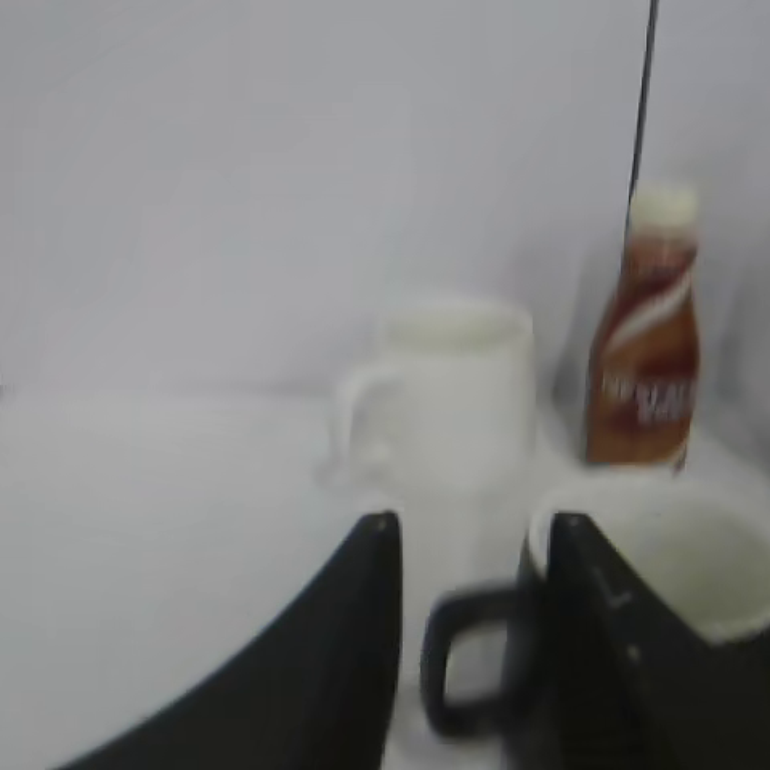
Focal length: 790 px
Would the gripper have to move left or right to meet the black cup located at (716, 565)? Right
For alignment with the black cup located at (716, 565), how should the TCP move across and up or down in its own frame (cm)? Right 8.2 centimeters; down 8.2 centimeters
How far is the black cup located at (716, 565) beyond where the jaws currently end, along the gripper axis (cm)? 12.1 centimeters
